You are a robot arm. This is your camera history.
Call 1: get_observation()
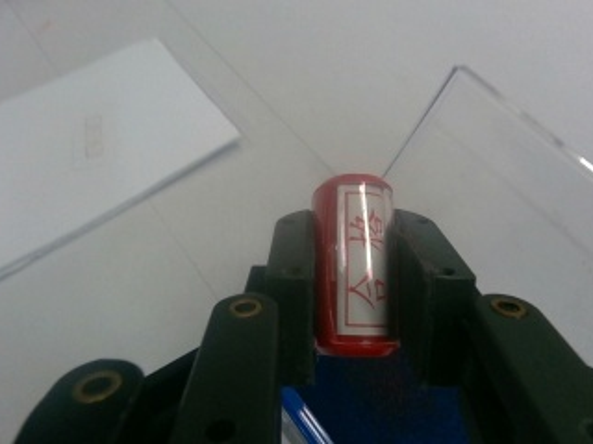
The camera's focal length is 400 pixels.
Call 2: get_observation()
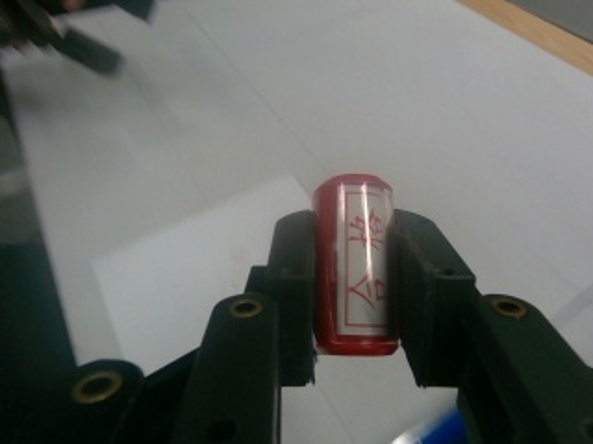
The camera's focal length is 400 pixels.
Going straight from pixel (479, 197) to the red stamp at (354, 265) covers 23.9 centimetres.
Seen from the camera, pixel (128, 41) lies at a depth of 43.1 centimetres.
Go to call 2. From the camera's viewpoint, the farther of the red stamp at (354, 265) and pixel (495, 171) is pixel (495, 171).
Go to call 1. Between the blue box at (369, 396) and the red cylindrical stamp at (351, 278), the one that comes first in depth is the red cylindrical stamp.
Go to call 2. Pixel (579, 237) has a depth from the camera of 27.1 centimetres.
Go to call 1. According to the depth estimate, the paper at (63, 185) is 22.0 centimetres from the camera.
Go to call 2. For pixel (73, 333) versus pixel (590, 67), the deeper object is pixel (590, 67).
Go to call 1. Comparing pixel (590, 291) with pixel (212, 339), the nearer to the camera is pixel (212, 339).
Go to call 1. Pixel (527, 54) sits 28.2 centimetres from the camera.
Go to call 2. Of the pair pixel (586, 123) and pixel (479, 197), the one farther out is pixel (586, 123).
